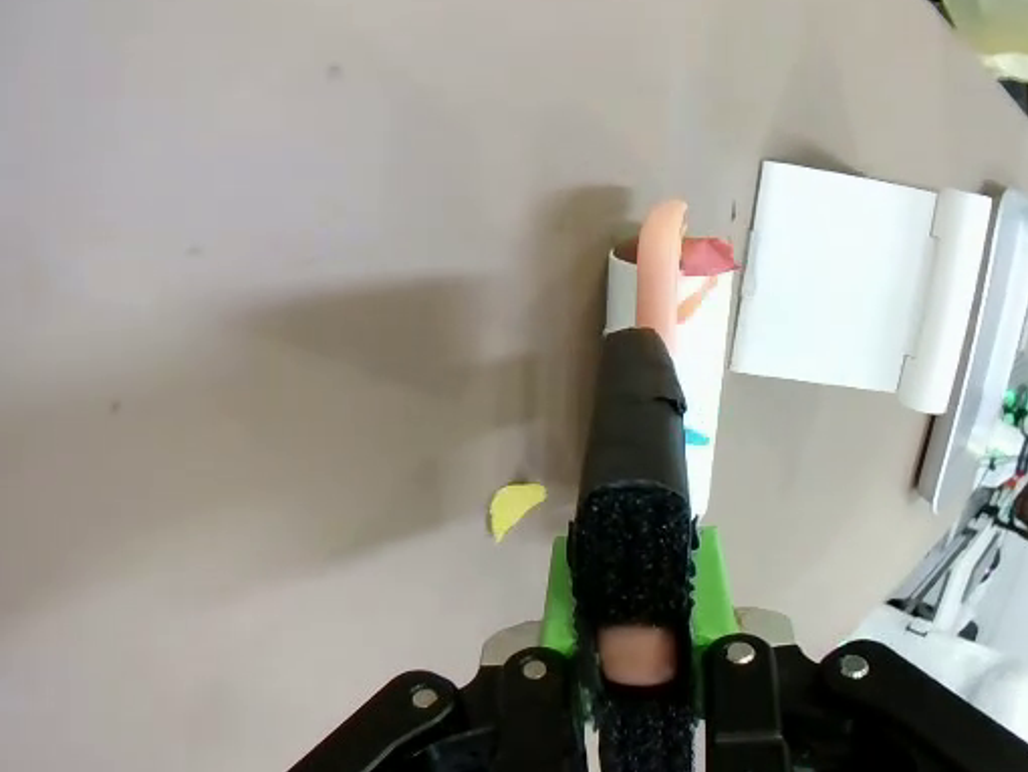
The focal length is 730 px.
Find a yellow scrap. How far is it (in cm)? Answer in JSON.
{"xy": [515, 512], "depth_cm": 26.2}
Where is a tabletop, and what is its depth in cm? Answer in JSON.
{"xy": [265, 178], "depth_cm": 15.6}
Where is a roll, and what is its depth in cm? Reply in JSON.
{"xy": [704, 357], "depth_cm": 31.9}
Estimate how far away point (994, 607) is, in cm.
373.7
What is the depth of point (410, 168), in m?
0.19
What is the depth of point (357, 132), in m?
0.17
